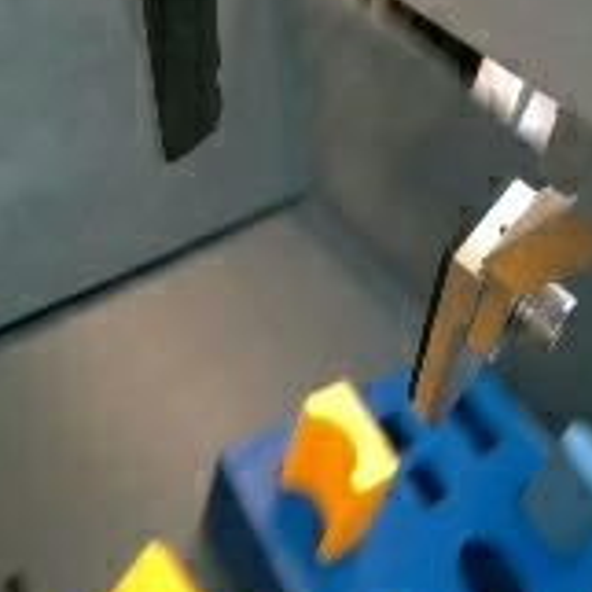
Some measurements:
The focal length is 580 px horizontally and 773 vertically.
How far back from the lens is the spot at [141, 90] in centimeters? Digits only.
48.4

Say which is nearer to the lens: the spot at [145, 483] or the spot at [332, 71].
spot at [145, 483]

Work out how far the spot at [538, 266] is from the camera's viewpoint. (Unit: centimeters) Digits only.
11.3

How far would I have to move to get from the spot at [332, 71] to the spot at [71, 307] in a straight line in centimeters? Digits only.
31.9

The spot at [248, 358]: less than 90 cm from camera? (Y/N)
Y

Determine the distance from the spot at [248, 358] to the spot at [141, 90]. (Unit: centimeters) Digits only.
19.2

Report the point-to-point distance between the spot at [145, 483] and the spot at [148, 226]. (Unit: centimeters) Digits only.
18.0

